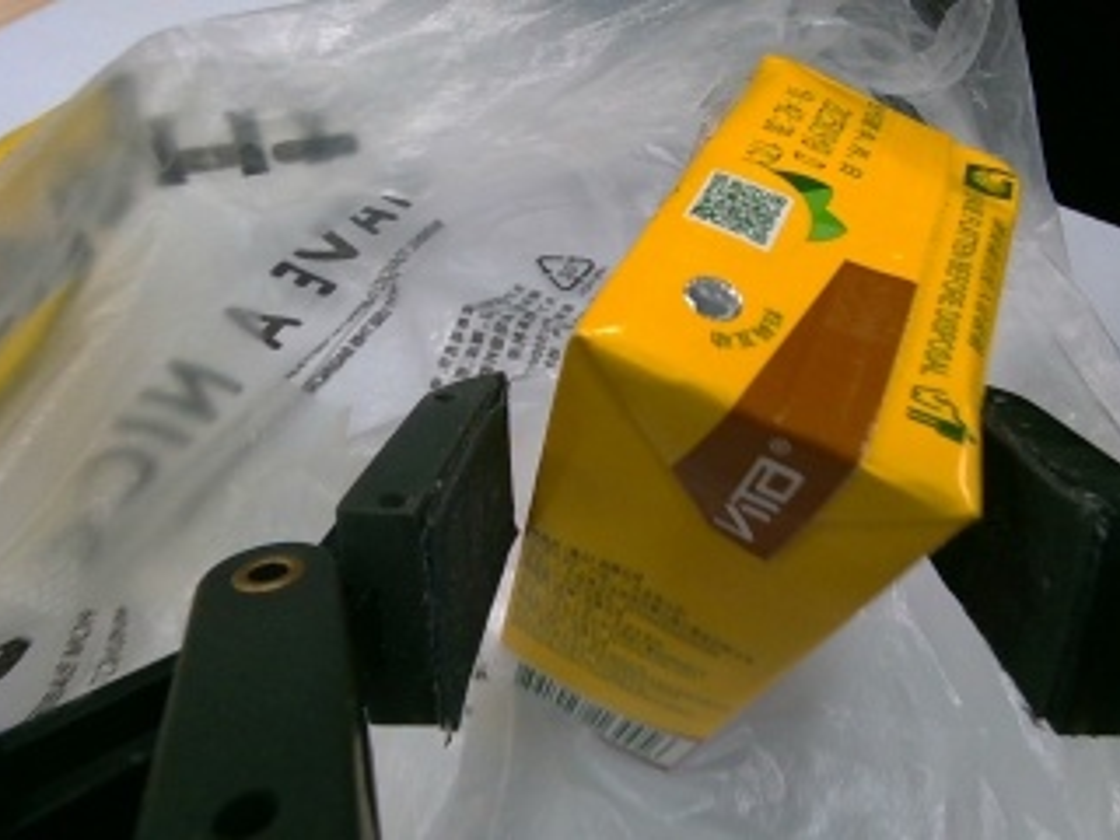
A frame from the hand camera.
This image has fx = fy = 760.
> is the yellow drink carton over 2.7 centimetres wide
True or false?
True
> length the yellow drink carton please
11.4 centimetres or so.
